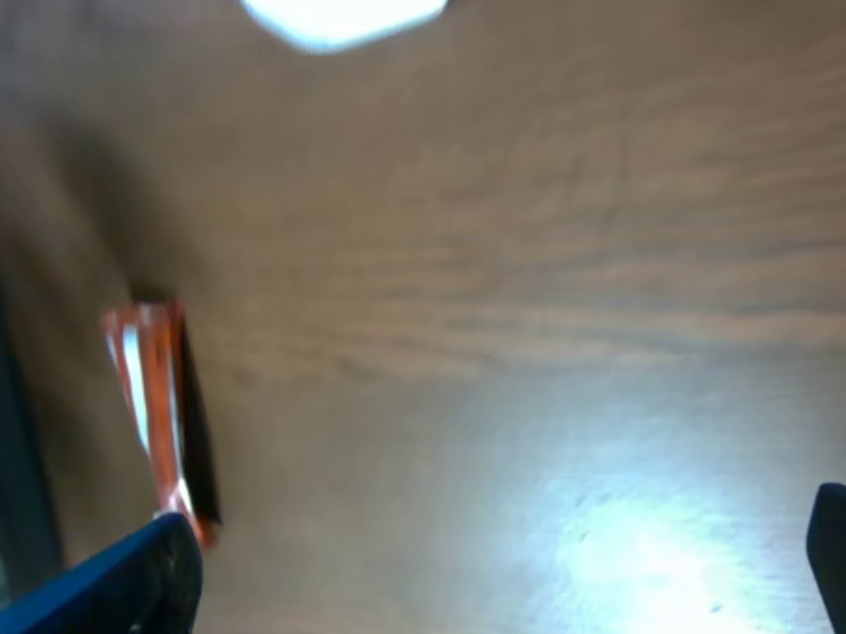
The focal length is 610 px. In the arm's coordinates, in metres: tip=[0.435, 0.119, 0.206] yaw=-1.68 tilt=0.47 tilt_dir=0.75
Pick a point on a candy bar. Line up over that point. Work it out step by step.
Candy bar: pixel (159, 416)
Where the gripper would land: (646, 348)
Gap right in the picture: about -0.295 m
Gap up in the picture: about -0.060 m
Picture right, in the arm's axes = (cos(yaw), sin(yaw)) = (cos(-1.68), sin(-1.68)) = (-0.109, -0.994)
Picture up, in the arm's axes = (-sin(yaw), cos(yaw)) = (0.994, -0.109)
Move = gap right * picture right + gap up * picture up = -0.295 * (-0.109, -0.994) + (-0.060) * (0.994, -0.109) = (-0.027, 0.300) m
Target = tip + move = (0.435, 0.119) + (-0.027, 0.300) = (0.408, 0.419) m
Length of the move = sqrt((-0.027)^2 + 0.300^2) = 0.301 m
Lined up before moving (within 0.02 m)? 0.301 >= 0.02, so no
